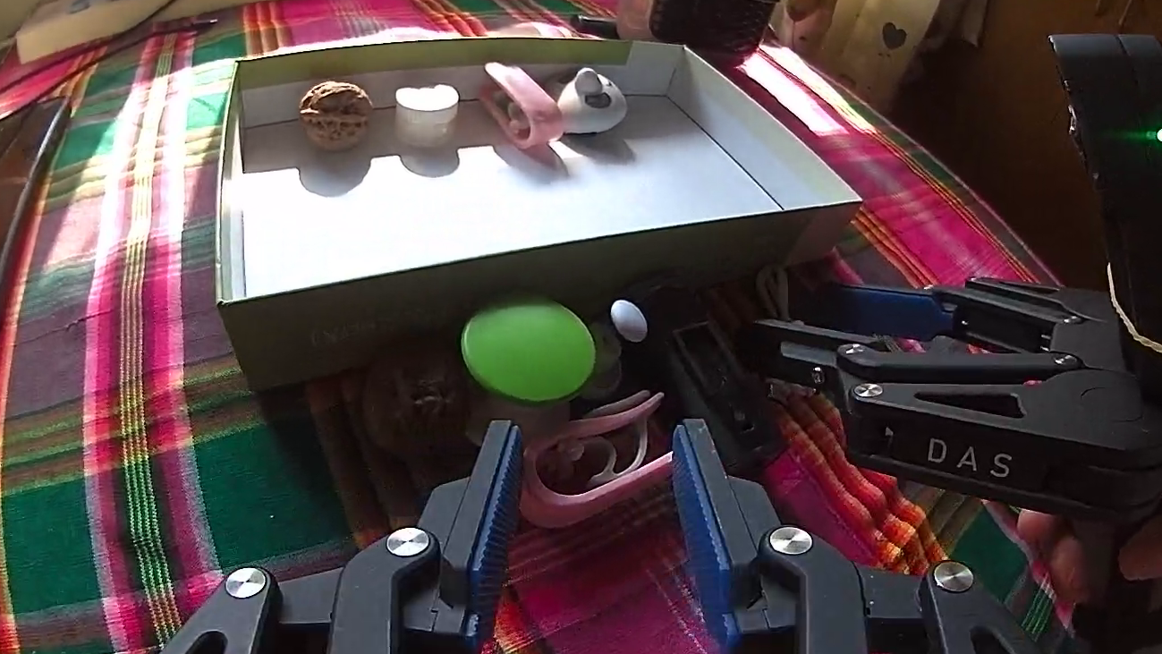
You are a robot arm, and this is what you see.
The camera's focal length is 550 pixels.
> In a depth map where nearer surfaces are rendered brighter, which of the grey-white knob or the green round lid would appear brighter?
The green round lid
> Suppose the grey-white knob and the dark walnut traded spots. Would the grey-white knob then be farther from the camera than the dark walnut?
No
